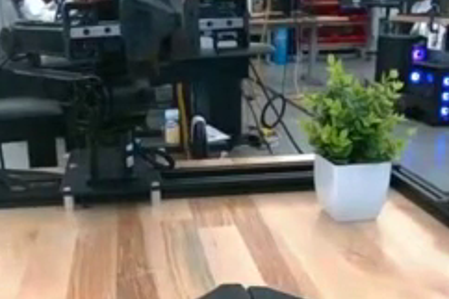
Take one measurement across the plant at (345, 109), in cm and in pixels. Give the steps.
Actual size ~ 9.0 cm
Opposite edges: (310, 109), (397, 109)
Size in pixels = 397 - 310 = 87 px
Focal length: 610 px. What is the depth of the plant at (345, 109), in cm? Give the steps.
Depth = focal length * actual size / size in pixels = 610 * 9.0 / 87 = 63.1 cm
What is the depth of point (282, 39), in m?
5.002
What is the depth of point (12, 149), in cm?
104.7
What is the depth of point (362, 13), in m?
4.822
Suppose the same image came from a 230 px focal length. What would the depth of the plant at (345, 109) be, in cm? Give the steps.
Depth = focal length * actual size / size in pixels = 230 * 9.0 / 87 = 23.8 cm
